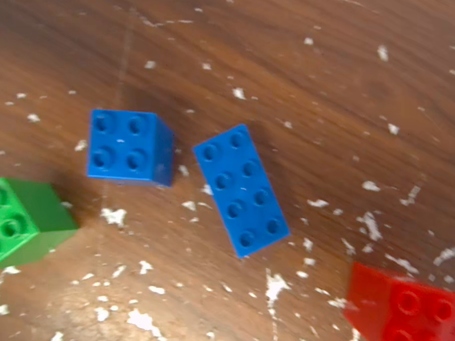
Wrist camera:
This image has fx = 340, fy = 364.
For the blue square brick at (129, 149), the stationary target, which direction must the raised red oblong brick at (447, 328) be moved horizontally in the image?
left
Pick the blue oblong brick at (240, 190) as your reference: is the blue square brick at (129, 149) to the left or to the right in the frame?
left
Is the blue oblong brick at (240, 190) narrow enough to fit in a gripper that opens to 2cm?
no
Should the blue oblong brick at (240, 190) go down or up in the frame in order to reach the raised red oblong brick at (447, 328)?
down
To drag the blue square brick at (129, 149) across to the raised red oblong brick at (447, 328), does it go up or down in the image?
down
